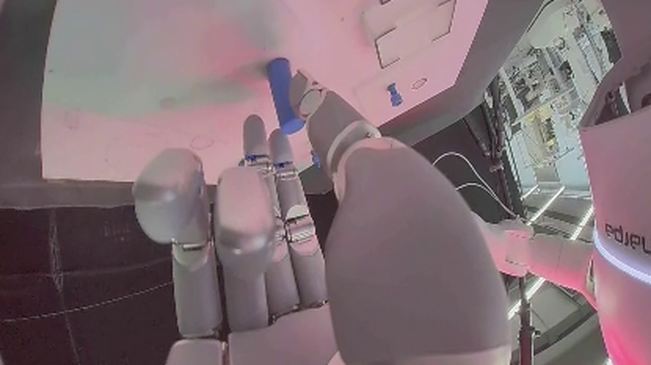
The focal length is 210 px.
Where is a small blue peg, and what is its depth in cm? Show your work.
Location: (283, 94)
Edge pixels: (275, 58), (293, 133)
Apparent size = √((293 - 275)² + (133 - 58)²) = 77 px
Real size ≈ 5.0 cm
Distance = focal length · real size / apparent size = 210 · 5.0 / 77 = 13.6 cm
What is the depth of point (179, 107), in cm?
13.6
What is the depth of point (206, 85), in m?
0.132
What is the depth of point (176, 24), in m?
0.083
